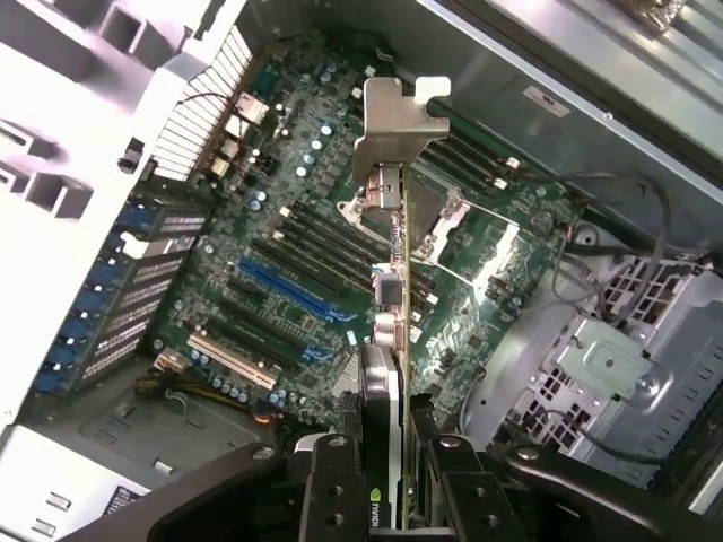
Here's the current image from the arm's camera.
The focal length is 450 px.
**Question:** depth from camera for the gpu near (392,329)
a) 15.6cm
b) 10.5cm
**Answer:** a

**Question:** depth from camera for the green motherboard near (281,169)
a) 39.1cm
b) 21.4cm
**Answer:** a

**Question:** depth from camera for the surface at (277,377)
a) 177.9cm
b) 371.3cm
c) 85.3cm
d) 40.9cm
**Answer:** d

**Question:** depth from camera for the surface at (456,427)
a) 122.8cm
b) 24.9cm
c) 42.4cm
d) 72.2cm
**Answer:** c

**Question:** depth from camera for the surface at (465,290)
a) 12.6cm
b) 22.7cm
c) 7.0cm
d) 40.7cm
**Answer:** d

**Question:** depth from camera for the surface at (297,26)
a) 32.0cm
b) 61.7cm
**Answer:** a

